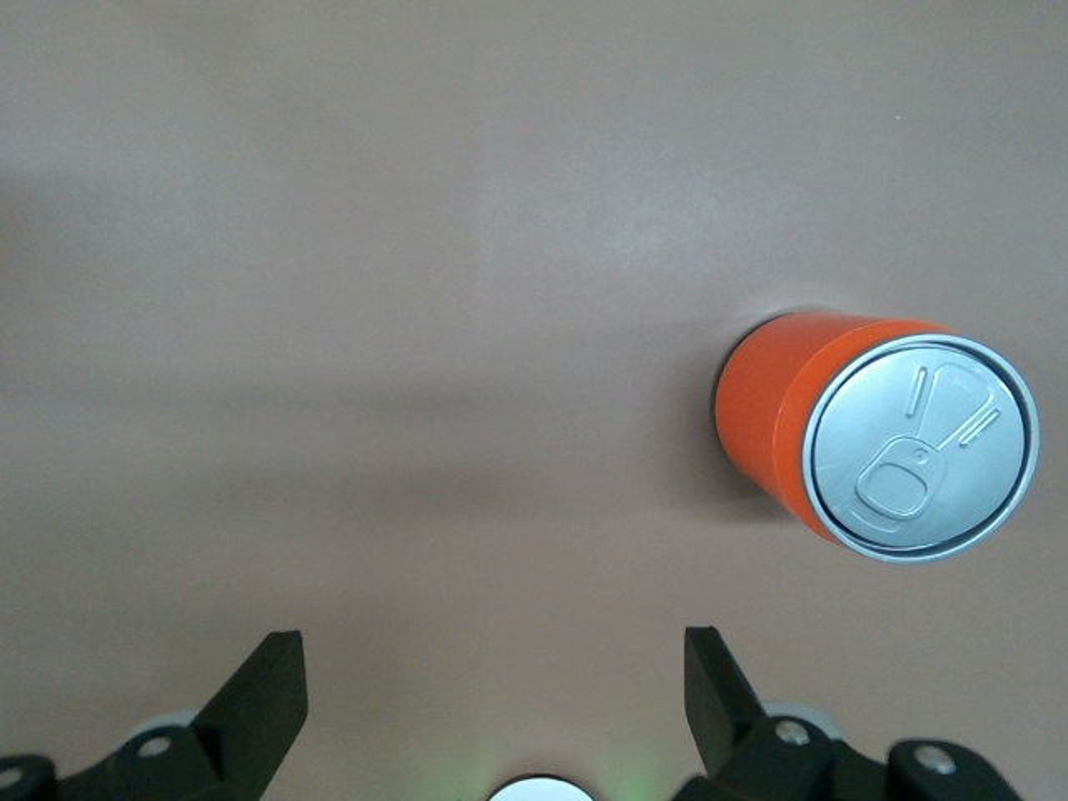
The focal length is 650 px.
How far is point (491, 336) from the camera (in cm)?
63.4
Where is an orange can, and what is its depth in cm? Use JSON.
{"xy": [888, 429], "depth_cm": 44.0}
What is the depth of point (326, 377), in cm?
64.4
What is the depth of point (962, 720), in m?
0.704
